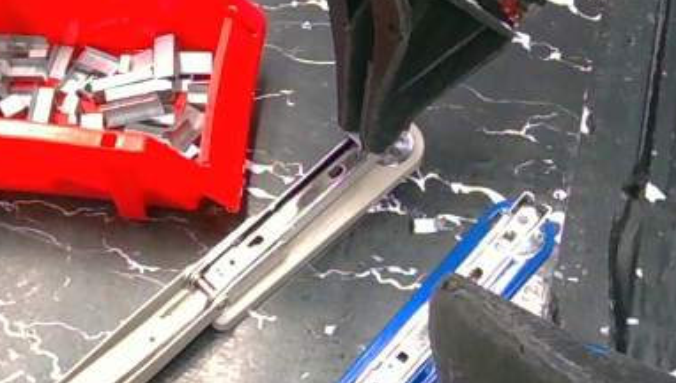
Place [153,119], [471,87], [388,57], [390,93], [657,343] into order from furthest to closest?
[471,87] > [153,119] > [657,343] > [390,93] > [388,57]

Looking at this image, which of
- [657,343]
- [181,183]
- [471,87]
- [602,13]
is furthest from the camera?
[602,13]

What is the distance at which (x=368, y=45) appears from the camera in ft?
1.097

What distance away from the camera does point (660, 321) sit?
1.298ft

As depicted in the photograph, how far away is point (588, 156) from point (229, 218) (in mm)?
197

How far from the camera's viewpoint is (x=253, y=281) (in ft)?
1.217

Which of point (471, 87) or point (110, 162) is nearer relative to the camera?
point (110, 162)

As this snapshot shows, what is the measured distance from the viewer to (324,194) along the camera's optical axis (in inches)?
15.14

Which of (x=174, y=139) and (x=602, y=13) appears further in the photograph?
(x=602, y=13)

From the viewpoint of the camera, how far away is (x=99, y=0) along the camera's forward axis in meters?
0.407

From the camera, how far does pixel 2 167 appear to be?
36.2 cm

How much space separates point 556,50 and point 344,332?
0.212 m

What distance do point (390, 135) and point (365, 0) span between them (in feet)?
0.215

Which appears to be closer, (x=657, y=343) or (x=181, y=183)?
(x=181, y=183)

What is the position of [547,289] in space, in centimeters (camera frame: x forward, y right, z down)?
(40.2, 10.2, 4.9)

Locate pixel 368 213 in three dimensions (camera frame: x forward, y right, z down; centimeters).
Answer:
(40.9, 1.5, 1.2)

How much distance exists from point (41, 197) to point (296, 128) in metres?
0.146

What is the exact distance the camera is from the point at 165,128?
41.2 centimetres

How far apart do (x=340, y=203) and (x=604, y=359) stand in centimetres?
29.5

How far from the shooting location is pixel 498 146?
0.433 m

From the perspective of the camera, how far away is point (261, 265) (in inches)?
14.44

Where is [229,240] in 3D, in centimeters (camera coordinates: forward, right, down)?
(36.7, -5.3, 2.3)

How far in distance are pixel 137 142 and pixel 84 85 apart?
11.6 cm
